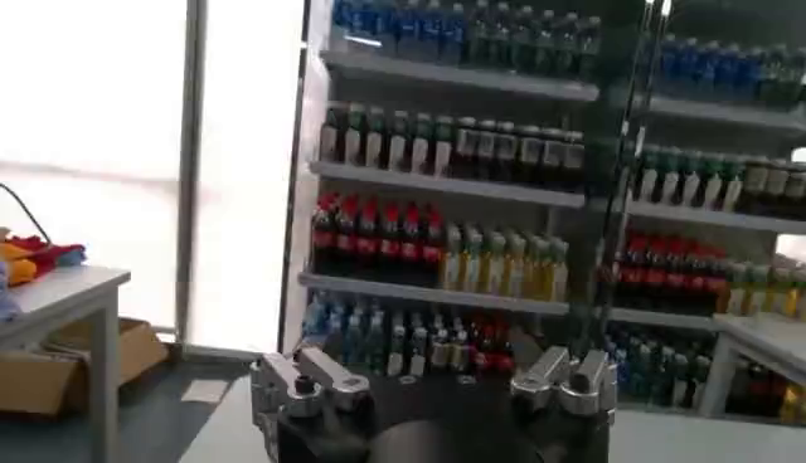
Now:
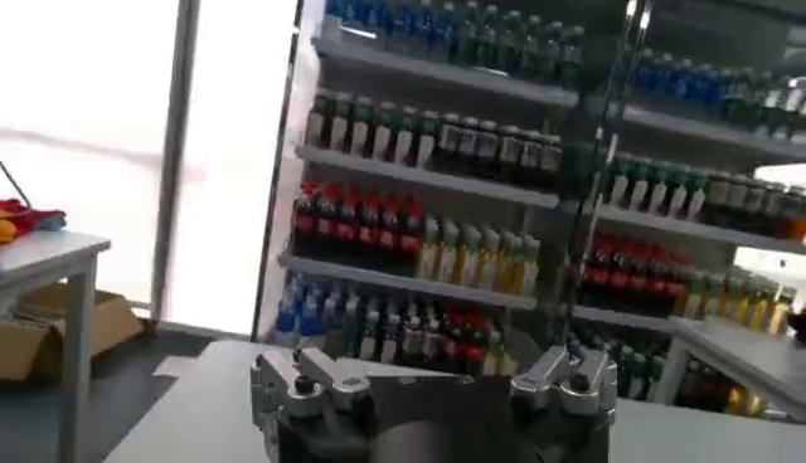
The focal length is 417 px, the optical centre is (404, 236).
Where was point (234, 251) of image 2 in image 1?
[254, 270]
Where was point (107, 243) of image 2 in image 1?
[127, 275]
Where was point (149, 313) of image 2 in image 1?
[174, 338]
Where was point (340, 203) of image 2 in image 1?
[358, 216]
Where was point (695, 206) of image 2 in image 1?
[732, 196]
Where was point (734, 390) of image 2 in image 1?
[789, 389]
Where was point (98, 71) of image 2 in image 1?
[112, 100]
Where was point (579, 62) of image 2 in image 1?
[598, 53]
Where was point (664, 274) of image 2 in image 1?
[702, 270]
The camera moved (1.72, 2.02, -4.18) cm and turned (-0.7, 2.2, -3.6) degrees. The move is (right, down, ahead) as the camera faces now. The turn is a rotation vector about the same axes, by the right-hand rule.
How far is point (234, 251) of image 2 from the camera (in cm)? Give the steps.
In image 1: (254, 270)
Lens distortion: small
With the camera's turn undone = (254, 270) rotated by (0.7, -2.2, 3.6) degrees = (234, 255)
Disparity in y = 255 - 251 = 4 px, too small to triangulate
Depth: about 197.4 cm
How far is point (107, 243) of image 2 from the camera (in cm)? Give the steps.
In image 1: (127, 275)
Lens distortion: small
With the camera's turn undone = (127, 275) rotated by (0.7, -2.2, 3.6) degrees = (102, 252)
Disparity in y = 252 - 243 = 9 px, too small to triangulate
Depth: about 97.2 cm
